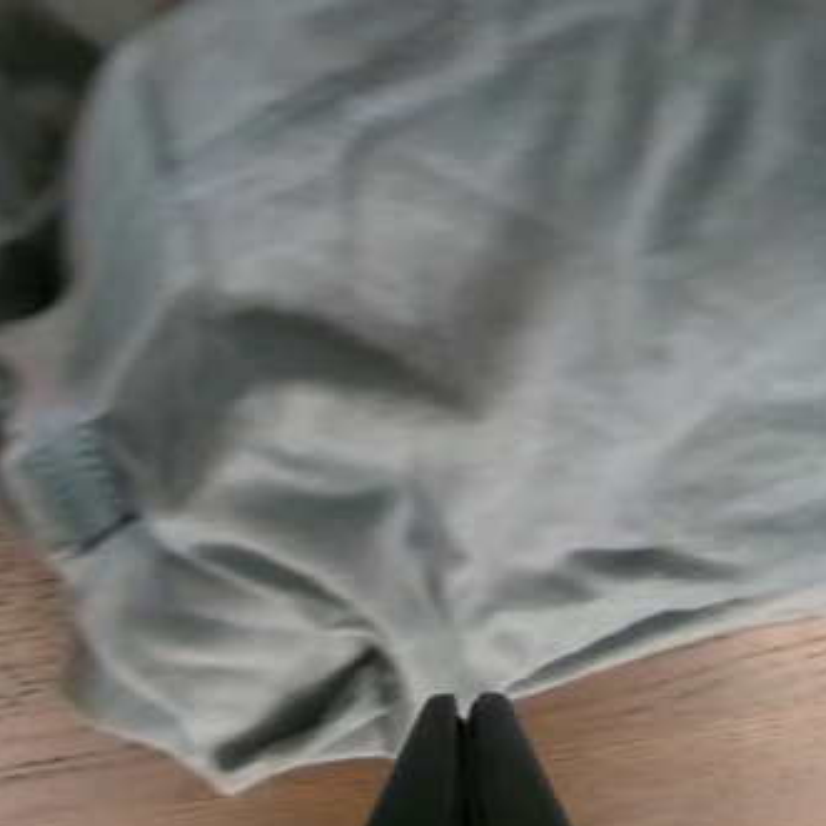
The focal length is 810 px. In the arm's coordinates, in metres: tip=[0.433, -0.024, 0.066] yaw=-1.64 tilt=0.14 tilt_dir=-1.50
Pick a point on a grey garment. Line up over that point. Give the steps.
Grey garment: at (582, 333)
Going straight down, the gripper lands at: (433, 540)
Offset right in the picture ≈ 0.021 m
Offset up in the picture ≈ 0.038 m
Picture right, in the arm's axes = (cos(yaw), sin(yaw)) = (cos(-1.64), sin(-1.64)) = (-0.069, -0.998)
Picture up, in the arm's axes = (-sin(yaw), cos(yaw)) = (0.998, -0.069)
Move = offset right × picture right + offset up × picture up = 0.021 × (-0.069, -0.998) + 0.038 × (0.998, -0.069) = (0.036, -0.024) m
New position = tip + move = (0.433, -0.024) + (0.036, -0.024) = (0.469, -0.048) m
Distance to move = √(0.036² + (-0.024)²) = 0.043 m
Lined up before the move (within 0.02 m)? 0.043 ≥ 0.02, so no
